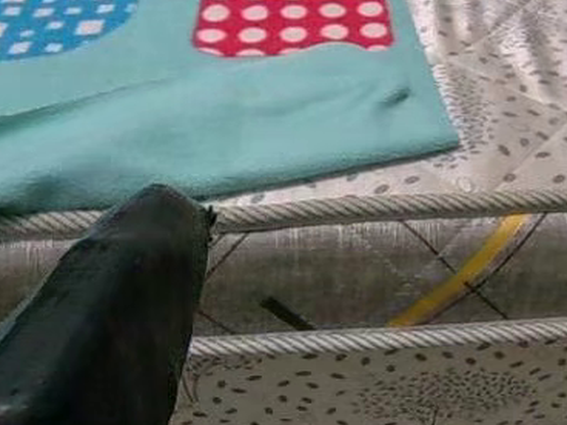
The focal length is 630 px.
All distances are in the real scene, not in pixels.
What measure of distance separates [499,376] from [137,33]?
318 mm

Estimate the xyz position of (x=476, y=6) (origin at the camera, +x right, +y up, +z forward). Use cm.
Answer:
(14.5, 15.5, 45.2)

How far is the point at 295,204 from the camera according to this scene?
30.6 cm

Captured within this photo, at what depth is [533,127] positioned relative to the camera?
0.348 meters

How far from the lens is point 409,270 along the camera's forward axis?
0.305m

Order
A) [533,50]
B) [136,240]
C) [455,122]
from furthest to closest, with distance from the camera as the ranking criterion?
[533,50], [455,122], [136,240]

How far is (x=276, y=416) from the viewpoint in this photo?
1.234 ft

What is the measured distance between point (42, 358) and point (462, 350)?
0.959 feet

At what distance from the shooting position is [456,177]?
0.320m

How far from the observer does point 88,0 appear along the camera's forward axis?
0.466 meters

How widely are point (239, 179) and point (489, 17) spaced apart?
24.8cm

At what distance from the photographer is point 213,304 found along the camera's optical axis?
1.034ft

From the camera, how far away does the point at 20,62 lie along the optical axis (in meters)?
0.411

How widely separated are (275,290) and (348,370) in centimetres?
6.8

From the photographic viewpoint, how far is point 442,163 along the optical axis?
1.075 ft

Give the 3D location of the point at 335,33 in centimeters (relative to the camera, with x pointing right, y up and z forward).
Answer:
(3.6, 12.4, 42.7)

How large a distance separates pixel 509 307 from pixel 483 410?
90 mm

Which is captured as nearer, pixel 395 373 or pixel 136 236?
pixel 136 236

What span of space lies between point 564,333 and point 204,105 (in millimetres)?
231

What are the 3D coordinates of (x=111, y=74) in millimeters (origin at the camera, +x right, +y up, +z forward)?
(-104, 84, 395)

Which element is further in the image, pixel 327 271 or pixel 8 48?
pixel 8 48

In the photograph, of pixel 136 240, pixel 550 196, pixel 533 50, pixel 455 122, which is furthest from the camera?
pixel 533 50

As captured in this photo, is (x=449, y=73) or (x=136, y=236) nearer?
(x=136, y=236)
